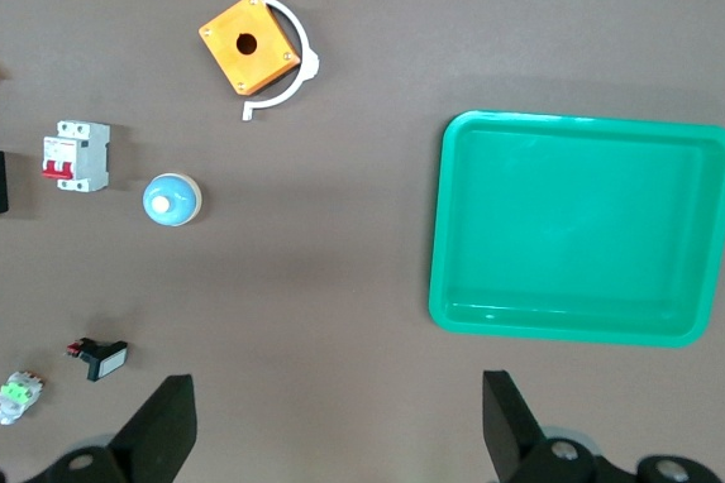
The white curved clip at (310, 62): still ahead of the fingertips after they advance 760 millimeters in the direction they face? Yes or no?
no
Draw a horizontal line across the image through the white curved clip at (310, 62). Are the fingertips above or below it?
below
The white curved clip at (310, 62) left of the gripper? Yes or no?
yes
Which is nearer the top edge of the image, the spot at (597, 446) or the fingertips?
the fingertips
